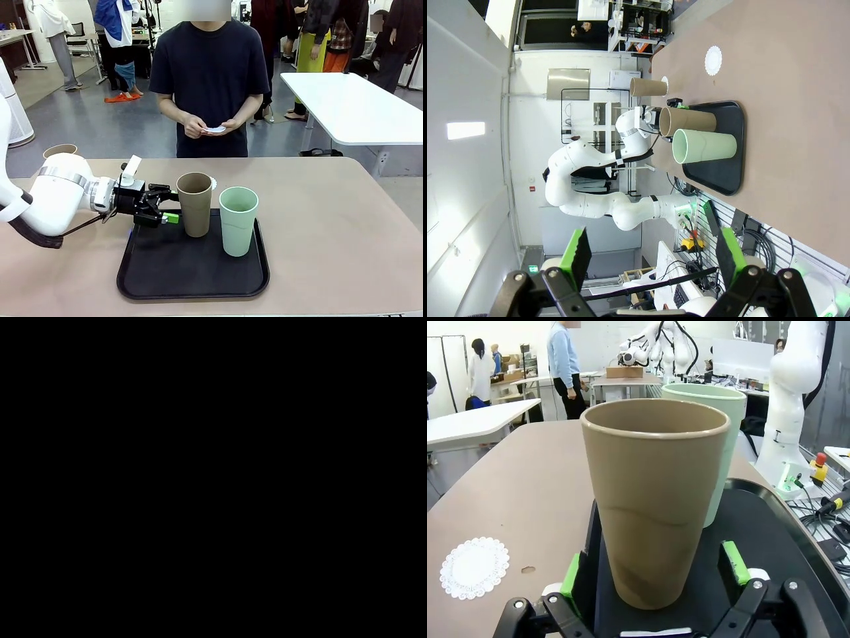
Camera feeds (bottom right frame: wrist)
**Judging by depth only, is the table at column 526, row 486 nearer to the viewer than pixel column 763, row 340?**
Yes.

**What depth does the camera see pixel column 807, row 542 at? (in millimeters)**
236 mm.

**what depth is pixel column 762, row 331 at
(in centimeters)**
353.7 cm.

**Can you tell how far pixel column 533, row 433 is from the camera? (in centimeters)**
61.6 cm.

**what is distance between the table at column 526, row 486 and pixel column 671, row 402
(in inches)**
11.7 in.

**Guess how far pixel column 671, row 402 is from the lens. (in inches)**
6.6 in.

